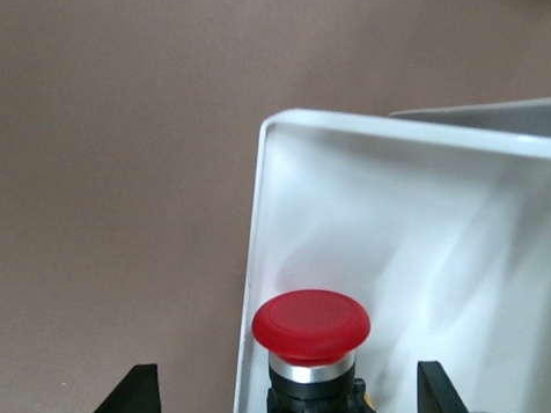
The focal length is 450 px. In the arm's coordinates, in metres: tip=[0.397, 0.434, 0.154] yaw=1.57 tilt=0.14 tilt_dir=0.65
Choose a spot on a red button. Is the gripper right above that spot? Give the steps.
Red button: at (310, 337)
Going straight down, the gripper lands at: (288, 371)
Gap right in the picture ≈ 0.006 m
Gap up in the picture ≈ 0.026 m
Picture right, in the arm's axes = (cos(yaw), sin(yaw)) = (cos(1.57), sin(1.57)) = (0.001, 1.000)
Picture up, in the arm's axes = (-sin(yaw), cos(yaw)) = (-1.000, 0.001)
Move = gap right × picture right + gap up × picture up = 0.006 × (0.001, 1.000) + 0.026 × (-1.000, 0.001) = (-0.026, 0.006) m
New position = tip + move = (0.397, 0.434) + (-0.026, 0.006) = (0.371, 0.440) m
Length of the move = √((-0.026)² + 0.006²) = 0.027 m
Lined up (within 0.02 m)? 0.027 ≥ 0.02, so no
